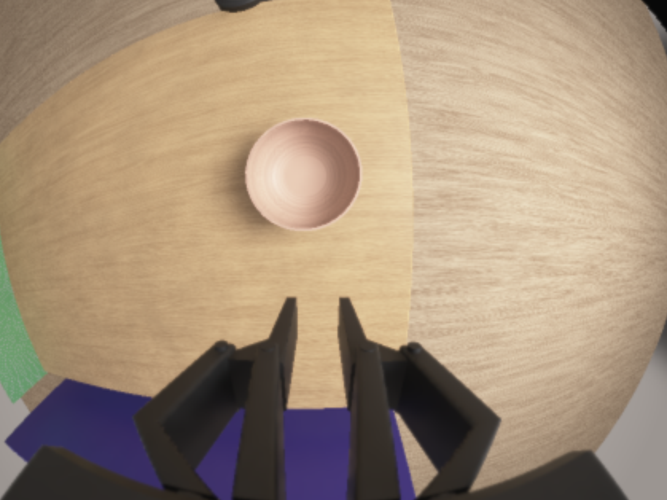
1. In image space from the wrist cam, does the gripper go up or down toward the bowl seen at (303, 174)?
Up, toward the bowl seen at (303, 174).
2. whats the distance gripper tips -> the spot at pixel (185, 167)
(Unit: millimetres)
The spot at pixel (185, 167) is 359 mm away.
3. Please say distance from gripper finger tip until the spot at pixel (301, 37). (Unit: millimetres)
415 mm away.
